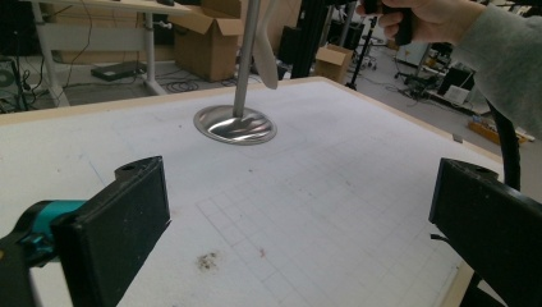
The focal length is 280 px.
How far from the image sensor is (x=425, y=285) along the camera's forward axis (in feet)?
0.94

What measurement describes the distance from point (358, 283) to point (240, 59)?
360 mm

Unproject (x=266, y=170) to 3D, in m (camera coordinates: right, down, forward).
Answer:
(-0.007, 0.025, 0.404)

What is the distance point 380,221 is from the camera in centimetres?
35.8

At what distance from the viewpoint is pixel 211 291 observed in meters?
0.24

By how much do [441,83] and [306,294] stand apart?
3.68 meters

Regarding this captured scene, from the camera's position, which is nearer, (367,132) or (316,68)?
(367,132)

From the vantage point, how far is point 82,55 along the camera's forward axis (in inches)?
83.81

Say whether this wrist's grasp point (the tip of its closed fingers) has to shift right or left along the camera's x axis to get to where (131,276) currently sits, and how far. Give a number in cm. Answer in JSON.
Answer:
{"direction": "left", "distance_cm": 4.3}

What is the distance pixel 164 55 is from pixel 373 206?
2.64 metres

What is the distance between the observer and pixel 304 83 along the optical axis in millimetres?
792

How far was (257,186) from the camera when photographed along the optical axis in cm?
37.1

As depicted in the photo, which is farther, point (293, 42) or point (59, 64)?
point (293, 42)

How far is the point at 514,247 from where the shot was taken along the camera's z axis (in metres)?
0.06

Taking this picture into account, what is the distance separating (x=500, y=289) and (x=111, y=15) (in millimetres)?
2384

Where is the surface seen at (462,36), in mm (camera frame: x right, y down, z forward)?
(256, -157, 368)

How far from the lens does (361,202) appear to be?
15.11 inches

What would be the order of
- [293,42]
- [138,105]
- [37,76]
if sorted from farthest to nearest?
[293,42] > [37,76] > [138,105]

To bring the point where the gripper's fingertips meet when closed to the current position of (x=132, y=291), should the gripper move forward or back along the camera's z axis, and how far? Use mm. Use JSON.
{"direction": "forward", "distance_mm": 113}

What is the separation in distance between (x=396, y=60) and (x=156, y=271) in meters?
4.73

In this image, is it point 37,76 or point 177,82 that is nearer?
point 37,76

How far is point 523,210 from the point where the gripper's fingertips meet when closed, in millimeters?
70

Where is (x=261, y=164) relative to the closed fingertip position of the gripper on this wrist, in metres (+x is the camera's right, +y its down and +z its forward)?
(-0.024, 0.009, 0.300)

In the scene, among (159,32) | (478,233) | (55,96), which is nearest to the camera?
(478,233)

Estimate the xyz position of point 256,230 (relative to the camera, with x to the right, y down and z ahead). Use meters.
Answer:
(-0.017, 0.085, 0.306)

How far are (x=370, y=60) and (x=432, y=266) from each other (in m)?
3.96

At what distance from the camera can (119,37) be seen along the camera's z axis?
1.78 m
